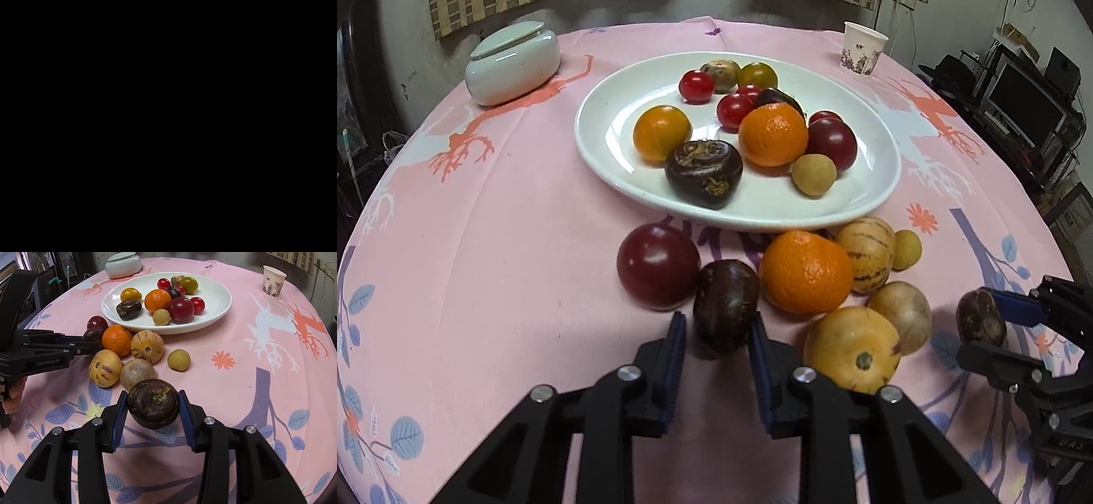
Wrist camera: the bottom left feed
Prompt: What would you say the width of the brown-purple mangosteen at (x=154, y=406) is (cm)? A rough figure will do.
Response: 4 centimetres

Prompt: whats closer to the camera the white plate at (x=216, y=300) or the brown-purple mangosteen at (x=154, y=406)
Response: the brown-purple mangosteen

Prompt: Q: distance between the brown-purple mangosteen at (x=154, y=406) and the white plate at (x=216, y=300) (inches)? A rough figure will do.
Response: 10 inches

